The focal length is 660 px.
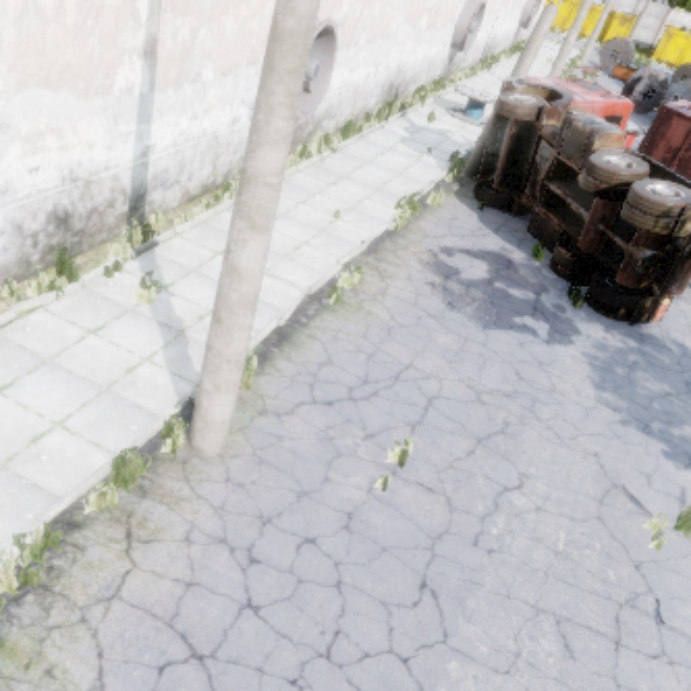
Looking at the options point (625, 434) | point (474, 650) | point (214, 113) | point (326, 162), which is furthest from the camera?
point (326, 162)

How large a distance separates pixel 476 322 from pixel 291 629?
28.5ft

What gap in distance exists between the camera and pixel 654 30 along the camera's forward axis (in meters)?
72.7

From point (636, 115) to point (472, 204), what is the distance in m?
24.9

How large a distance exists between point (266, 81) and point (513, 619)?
6.31m

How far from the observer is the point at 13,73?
29.8 ft

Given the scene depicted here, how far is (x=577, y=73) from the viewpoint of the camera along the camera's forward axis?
48733 millimetres

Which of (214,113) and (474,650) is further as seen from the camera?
(214,113)

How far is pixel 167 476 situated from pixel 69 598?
83.4 inches

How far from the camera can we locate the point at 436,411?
10906 mm

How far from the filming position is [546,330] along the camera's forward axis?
1460 cm

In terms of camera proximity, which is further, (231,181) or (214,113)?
(231,181)

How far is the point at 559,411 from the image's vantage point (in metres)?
12.0

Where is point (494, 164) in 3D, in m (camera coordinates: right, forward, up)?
(4.20, 21.30, 5.06)

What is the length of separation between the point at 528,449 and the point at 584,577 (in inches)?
99.1

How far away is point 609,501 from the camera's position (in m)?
10.2

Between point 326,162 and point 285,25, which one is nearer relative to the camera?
point 285,25

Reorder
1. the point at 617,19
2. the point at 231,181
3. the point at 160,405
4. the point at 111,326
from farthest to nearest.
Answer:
the point at 617,19 > the point at 231,181 > the point at 111,326 > the point at 160,405

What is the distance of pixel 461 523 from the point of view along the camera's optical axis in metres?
8.82

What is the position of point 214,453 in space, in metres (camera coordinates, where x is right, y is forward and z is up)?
(-1.74, 8.50, -1.44)

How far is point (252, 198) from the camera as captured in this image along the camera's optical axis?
6823mm

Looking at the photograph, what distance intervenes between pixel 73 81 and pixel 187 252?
3.71m

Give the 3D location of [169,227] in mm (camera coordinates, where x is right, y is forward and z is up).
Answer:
(-3682, 13834, 2342)
